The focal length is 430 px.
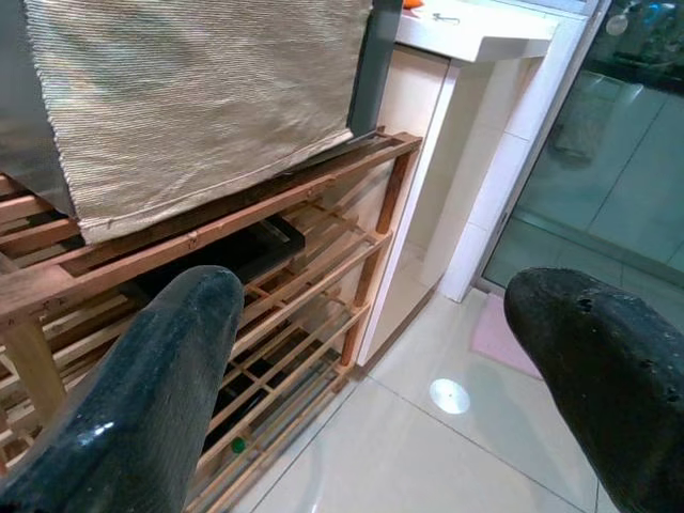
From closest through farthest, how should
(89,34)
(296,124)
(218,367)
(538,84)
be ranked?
(218,367) < (89,34) < (296,124) < (538,84)

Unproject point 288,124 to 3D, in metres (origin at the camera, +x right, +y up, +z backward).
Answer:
(-0.050, 0.120, -0.401)

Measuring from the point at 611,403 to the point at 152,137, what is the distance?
0.294 metres

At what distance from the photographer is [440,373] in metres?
1.070

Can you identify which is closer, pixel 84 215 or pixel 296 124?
pixel 84 215

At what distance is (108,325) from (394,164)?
1.603ft

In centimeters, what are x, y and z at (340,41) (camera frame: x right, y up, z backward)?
(-0.1, 20.8, -42.0)

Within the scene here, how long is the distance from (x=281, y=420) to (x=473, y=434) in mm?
434

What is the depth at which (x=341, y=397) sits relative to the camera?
3.221 feet

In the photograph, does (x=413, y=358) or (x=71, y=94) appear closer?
(x=71, y=94)

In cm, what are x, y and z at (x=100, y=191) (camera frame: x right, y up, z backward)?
(-15.5, 3.9, -27.5)

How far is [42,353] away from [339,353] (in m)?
0.702

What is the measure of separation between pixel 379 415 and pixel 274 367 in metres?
0.366

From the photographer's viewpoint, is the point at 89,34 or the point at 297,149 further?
the point at 297,149

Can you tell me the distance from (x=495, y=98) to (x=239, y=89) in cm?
69.6

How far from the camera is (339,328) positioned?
2.860ft

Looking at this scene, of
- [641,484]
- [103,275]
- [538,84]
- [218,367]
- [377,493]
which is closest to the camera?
[641,484]

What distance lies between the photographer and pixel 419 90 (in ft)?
2.223

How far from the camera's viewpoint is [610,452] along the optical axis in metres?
0.073

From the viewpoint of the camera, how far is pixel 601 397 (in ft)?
0.239

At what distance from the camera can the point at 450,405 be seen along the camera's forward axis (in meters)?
1.007

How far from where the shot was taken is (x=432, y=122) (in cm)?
69.0

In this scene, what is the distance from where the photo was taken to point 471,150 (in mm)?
904
